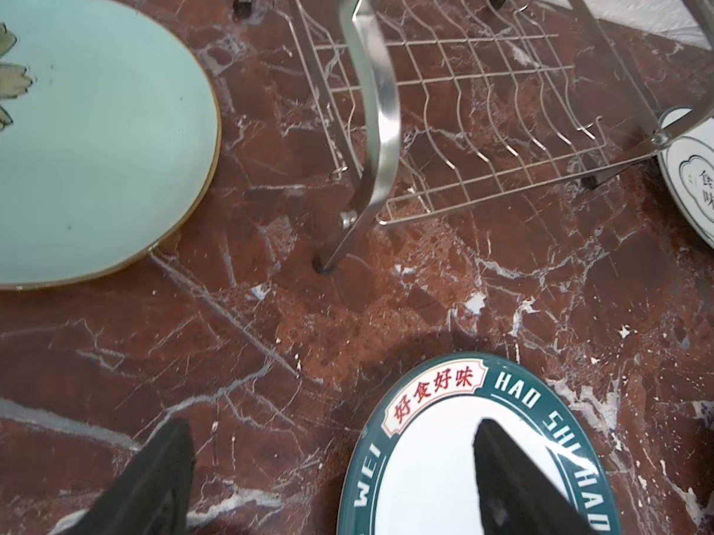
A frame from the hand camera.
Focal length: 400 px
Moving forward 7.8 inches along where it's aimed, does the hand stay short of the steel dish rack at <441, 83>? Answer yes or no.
Yes
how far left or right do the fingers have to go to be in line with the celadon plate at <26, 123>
Left: 19.7 centimeters
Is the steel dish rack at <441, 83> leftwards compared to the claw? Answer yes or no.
No
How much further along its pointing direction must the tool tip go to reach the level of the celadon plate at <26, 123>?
About 19.5 centimeters
